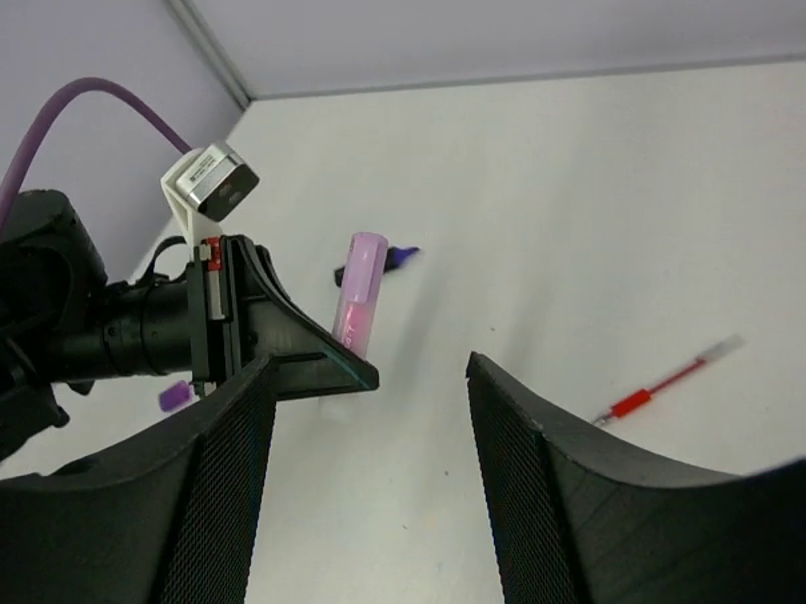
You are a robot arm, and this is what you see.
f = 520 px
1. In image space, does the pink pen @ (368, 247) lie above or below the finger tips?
above
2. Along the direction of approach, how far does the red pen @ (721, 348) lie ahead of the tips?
approx. 5.7 inches
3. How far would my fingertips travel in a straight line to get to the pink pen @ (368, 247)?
approx. 7.2 inches
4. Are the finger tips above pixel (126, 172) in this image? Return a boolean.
false
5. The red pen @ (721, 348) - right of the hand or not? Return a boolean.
true
